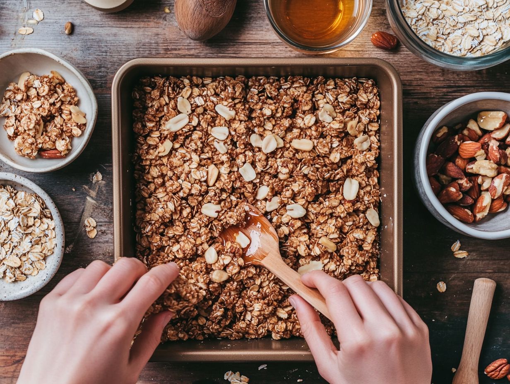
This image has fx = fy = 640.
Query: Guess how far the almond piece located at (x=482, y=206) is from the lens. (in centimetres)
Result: The almond piece located at (x=482, y=206) sits about 50.2 cm away.
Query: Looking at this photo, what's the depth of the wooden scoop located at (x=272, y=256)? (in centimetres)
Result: It's roughly 49.6 cm from the lens.
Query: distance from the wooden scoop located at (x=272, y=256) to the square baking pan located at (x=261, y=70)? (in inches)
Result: Around 5.7 in, point to point.
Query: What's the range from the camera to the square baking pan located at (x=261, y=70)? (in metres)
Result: That's 0.499 m.
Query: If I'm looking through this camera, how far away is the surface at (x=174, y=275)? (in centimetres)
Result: Looks like 46.1 cm.
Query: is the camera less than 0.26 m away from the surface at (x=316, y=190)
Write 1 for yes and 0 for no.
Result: 0
